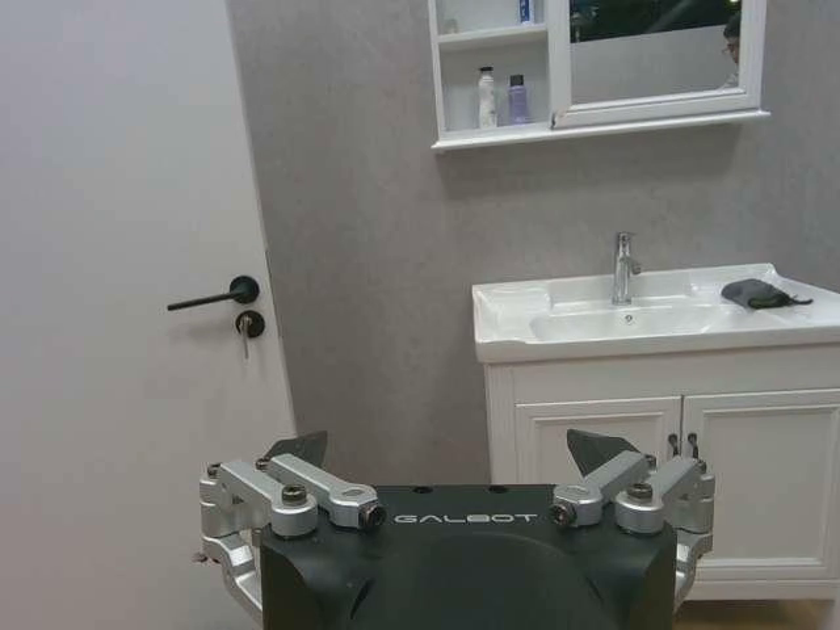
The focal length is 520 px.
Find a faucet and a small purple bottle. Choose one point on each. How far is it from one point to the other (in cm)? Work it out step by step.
Faucet: pixel (628, 268), depth ≈ 127.3 cm
Small purple bottle: pixel (517, 92), depth ≈ 121.6 cm
Gap across the image ≈ 49.9 cm
Depth gap = 127.3 − 121.6 = 5.7 cm
Straight-line distance = √(gap across the image² + depth gap²) = √(49.9² + 5.7²) = 50.2 cm
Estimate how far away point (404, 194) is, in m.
1.35
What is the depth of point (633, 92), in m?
1.19
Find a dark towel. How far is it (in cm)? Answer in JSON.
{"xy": [754, 294], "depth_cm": 115.5}
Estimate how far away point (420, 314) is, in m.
1.43
